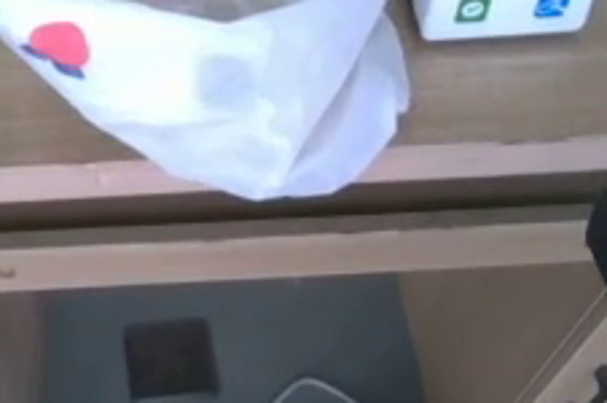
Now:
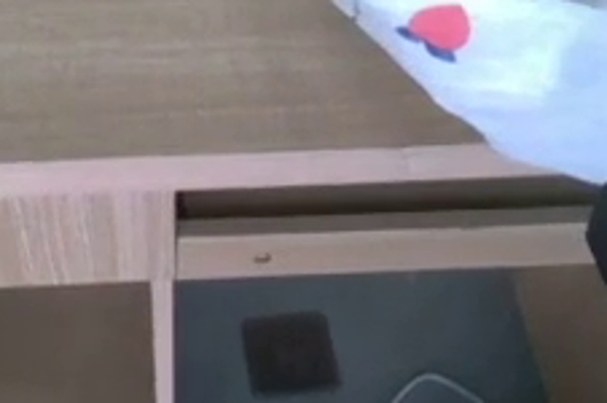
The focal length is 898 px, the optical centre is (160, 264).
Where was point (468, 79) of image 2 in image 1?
[106, 95]
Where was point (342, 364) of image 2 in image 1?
[223, 369]
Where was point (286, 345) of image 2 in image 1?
[166, 351]
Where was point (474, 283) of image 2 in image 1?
[359, 286]
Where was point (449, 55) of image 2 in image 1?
[77, 71]
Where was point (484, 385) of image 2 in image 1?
[363, 389]
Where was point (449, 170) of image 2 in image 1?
[143, 184]
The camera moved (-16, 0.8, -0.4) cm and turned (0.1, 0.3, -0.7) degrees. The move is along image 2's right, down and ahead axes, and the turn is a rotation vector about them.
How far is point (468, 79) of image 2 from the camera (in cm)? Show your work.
Match in image 1: (106, 95)
Lens distortion: small
With the camera's turn undone = (106, 95) rotated by (-0.1, -0.3, 0.7) degrees = (103, 96)
Disparity in x = 103 - 468 = -365 px
Pixels from centre = 103 - 160 = -57 px
Depth = (focal length · move right - pixels from centre · move ahead) / disparity = (898 · (-16) - (-57) · (-0.4)) / (-365) = (-14368 - 22.8) / (-365) = -14390.8 / (-365) = 39.4 cm
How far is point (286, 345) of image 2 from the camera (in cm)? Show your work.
Match in image 1: (166, 351)
Lens distortion: small
With the camera's turn undone = (166, 351) rotated by (-0.1, -0.3, 0.7) degrees = (160, 353)
Disparity in x = 160 - 286 = -126 px
Pixels from centre = 160 - 160 = 0 px
Depth = (focal length · move right - pixels from centre · move ahead) / disparity = (898 · (-16) - 0 · (-0.4)) / (-126) = (-14368 - 0) / (-126) = -14368 / (-126) = 114.0 cm
